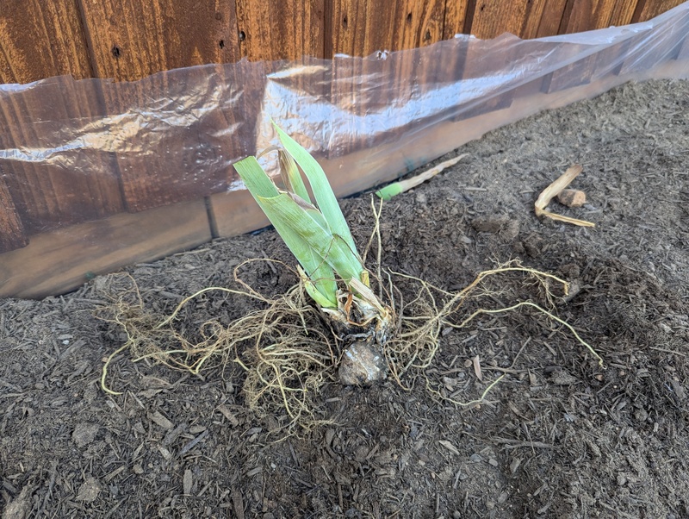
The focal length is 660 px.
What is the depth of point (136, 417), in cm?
53.1
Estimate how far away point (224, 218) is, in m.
0.71
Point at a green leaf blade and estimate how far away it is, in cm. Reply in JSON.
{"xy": [319, 188], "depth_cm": 53.2}
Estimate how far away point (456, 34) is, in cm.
77.6
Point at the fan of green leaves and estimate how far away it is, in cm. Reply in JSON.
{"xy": [307, 220], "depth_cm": 49.1}
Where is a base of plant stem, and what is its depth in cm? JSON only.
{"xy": [363, 365], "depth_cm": 54.9}
